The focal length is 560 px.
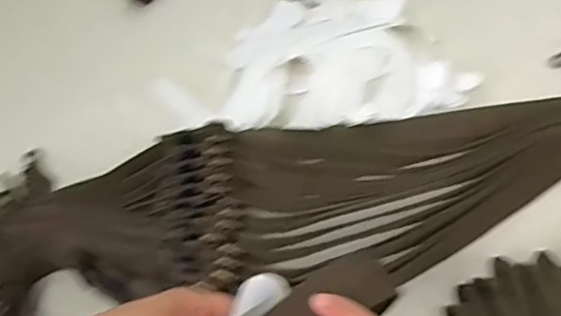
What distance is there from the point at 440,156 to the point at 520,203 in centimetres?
10.9

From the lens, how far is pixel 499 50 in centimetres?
80.6

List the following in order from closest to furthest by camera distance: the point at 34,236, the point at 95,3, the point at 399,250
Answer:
the point at 399,250 → the point at 34,236 → the point at 95,3

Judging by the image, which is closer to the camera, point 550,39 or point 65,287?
point 65,287

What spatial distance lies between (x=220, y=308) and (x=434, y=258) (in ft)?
1.00

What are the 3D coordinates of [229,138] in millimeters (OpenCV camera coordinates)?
(-61, -25, 691)

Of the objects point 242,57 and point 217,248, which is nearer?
point 217,248

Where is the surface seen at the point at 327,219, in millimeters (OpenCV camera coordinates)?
(56, 71, 666)

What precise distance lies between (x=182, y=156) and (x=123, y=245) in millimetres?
117

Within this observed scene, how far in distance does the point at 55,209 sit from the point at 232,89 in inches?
11.12

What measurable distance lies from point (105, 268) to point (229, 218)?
0.461 feet

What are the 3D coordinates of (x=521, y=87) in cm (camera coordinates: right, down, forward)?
(33.6, -9.8, 75.1)

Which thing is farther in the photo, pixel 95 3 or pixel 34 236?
pixel 95 3

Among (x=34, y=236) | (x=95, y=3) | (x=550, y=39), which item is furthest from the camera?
(x=95, y=3)

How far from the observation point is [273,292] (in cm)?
39.0

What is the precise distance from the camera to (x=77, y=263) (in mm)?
662

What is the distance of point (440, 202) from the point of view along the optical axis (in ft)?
2.15

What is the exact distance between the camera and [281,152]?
0.70 metres

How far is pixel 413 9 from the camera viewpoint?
0.86 m

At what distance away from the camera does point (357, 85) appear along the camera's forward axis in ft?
2.47

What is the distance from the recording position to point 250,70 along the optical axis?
0.82 metres

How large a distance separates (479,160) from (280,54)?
0.33m

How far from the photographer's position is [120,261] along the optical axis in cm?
63.1
